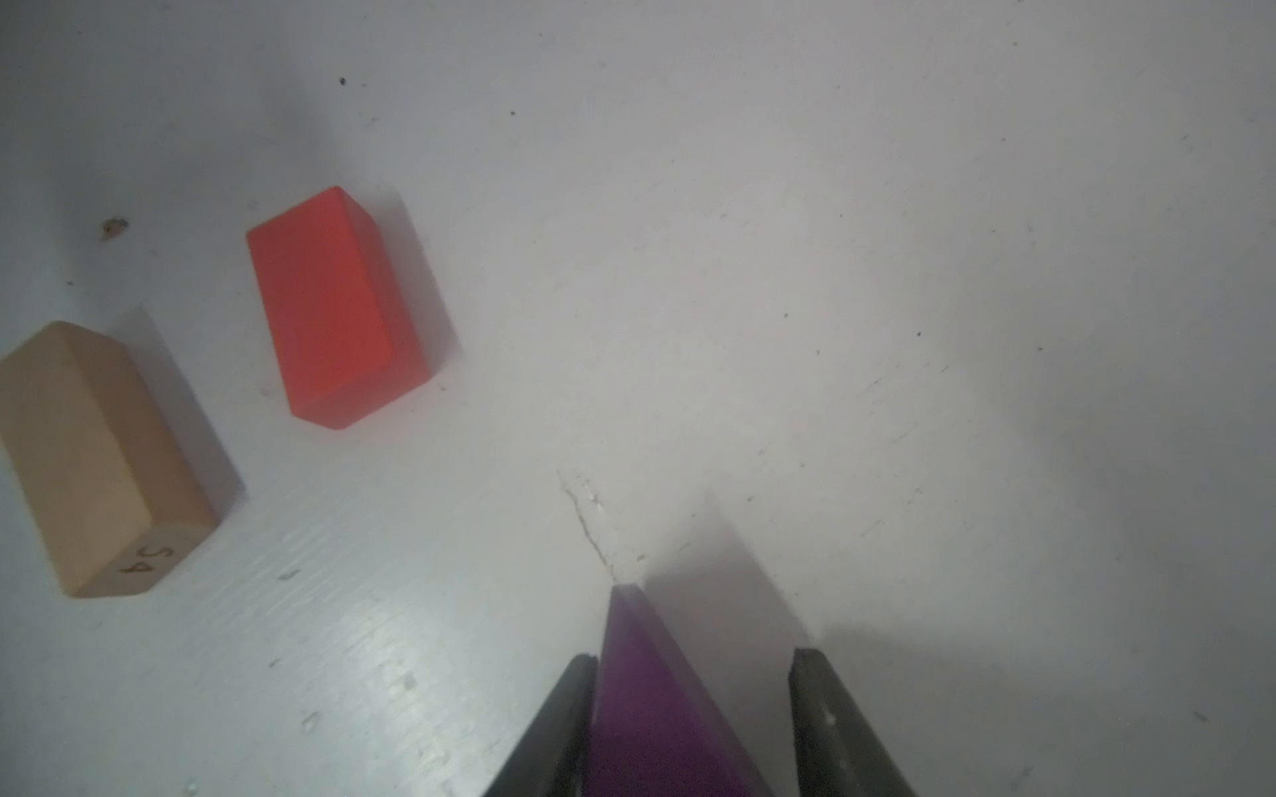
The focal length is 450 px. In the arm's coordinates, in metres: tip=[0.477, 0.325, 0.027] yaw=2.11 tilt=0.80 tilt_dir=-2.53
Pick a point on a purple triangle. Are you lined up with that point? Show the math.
Purple triangle: pixel (644, 723)
Spot straight below the gripper: (670, 662)
Offset right in the picture ~ -0.004 m
Offset up in the picture ~ -0.006 m
Picture right, in the arm's axes = (cos(yaw), sin(yaw)) = (cos(2.11), sin(2.11)) = (-0.513, 0.858)
Picture up, in the arm's axes = (-sin(yaw), cos(yaw)) = (-0.858, -0.513)
Move = offset right * picture right + offset up * picture up = -0.004 * (-0.513, 0.858) + (-0.006) * (-0.858, -0.513) = (0.007, 0.000) m
Target = tip + move = (0.477, 0.325) + (0.007, 0.000) = (0.484, 0.325) m
Length of the move = sqrt(0.007**2 + 0.000**2) = 0.007 m
Lined up (within 0.02 m)? 0.007 < 0.02, so yes
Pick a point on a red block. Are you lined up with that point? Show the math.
Red block: pixel (347, 350)
Spot straight below the gripper: (670, 662)
Offset right in the picture ~ -0.078 m
Offset up in the picture ~ 0.064 m
Picture right, in the arm's axes = (cos(yaw), sin(yaw)) = (cos(2.11), sin(2.11)) = (-0.513, 0.858)
Picture up, in the arm's axes = (-sin(yaw), cos(yaw)) = (-0.858, -0.513)
Move = offset right * picture right + offset up * picture up = -0.078 * (-0.513, 0.858) + 0.064 * (-0.858, -0.513) = (-0.015, -0.100) m
Target = tip + move = (0.477, 0.325) + (-0.015, -0.100) = (0.462, 0.225) m
Length of the move = sqrt((-0.015)**2 + (-0.100)**2) = 0.101 m
Lined up (within 0.02 m)? 0.101 >= 0.02, so no
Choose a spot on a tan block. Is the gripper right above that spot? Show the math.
Tan block: pixel (117, 502)
Spot straight below the gripper: (670, 662)
Offset right in the picture ~ -0.128 m
Offset up in the picture ~ 0.030 m
Picture right, in the arm's axes = (cos(yaw), sin(yaw)) = (cos(2.11), sin(2.11)) = (-0.513, 0.858)
Picture up, in the arm's axes = (-sin(yaw), cos(yaw)) = (-0.858, -0.513)
Move = offset right * picture right + offset up * picture up = -0.128 * (-0.513, 0.858) + 0.030 * (-0.858, -0.513) = (0.040, -0.125) m
Target = tip + move = (0.477, 0.325) + (0.040, -0.125) = (0.517, 0.200) m
Length of the move = sqrt(0.040**2 + (-0.125)**2) = 0.131 m
Lined up (within 0.02 m)? 0.131 >= 0.02, so no
